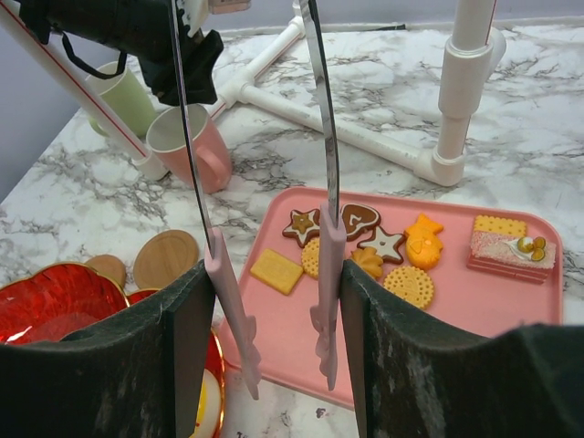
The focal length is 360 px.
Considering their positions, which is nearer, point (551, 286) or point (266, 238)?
point (551, 286)

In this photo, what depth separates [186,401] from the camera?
0.105 metres

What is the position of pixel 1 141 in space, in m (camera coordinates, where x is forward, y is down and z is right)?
(0.654, -0.148, -0.544)

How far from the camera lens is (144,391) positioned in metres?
0.079

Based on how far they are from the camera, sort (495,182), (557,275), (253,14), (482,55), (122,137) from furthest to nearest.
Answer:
1. (253,14)
2. (122,137)
3. (495,182)
4. (557,275)
5. (482,55)

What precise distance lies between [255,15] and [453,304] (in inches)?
25.14

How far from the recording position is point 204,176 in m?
0.465

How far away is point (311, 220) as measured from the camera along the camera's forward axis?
1.369ft

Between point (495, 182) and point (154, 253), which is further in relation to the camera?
point (154, 253)

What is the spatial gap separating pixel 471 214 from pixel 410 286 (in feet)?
0.351

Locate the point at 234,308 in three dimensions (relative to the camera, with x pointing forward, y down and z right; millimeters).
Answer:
(142, 35, -24)

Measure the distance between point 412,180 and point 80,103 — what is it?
40.3 cm

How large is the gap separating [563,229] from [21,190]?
81.1 cm

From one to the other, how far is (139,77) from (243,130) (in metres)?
0.332

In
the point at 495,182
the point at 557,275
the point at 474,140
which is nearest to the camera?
the point at 557,275

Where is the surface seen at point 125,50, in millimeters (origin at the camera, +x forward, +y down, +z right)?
(341, -165, -163)

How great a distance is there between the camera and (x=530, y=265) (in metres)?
0.306

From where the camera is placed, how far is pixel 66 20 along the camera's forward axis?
291 millimetres

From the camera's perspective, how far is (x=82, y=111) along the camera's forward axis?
719 mm

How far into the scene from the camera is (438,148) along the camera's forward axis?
365 mm

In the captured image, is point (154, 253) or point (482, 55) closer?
point (482, 55)

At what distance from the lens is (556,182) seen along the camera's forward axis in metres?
0.375

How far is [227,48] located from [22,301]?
0.567 meters
